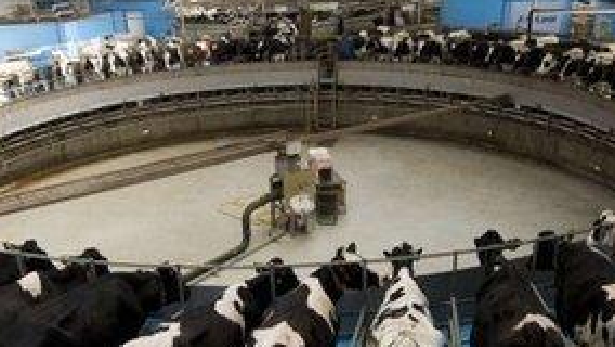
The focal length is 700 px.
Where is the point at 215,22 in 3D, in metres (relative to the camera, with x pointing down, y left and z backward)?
(-4.56, 2.85, -22.07)

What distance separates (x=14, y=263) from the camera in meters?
6.97

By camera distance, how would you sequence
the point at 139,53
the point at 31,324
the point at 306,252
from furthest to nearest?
the point at 139,53
the point at 306,252
the point at 31,324

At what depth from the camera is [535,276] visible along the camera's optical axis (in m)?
7.51

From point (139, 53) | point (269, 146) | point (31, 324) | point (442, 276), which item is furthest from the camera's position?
point (139, 53)

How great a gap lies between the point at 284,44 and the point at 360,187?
619 centimetres

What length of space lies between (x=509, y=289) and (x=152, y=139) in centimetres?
1274

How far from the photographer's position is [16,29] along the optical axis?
21847 mm

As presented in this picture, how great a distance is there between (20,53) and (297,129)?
8.09m

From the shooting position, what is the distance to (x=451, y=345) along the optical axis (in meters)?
6.69

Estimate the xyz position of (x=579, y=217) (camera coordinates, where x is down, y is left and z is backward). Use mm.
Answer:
(823, -4873, -12610)

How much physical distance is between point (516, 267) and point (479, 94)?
10.3 meters

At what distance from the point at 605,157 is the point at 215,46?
32.6ft

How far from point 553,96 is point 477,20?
9.73 m

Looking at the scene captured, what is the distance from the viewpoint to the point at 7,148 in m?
14.7

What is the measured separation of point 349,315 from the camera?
26.4 feet

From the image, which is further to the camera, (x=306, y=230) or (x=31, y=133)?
(x=31, y=133)

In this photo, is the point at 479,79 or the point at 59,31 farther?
the point at 59,31

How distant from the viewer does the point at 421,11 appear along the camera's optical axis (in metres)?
23.5

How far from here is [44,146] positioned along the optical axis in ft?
50.6

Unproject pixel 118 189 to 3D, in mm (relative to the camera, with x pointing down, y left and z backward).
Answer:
(357, 3925, -14381)

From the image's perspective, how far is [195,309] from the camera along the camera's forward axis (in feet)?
18.7
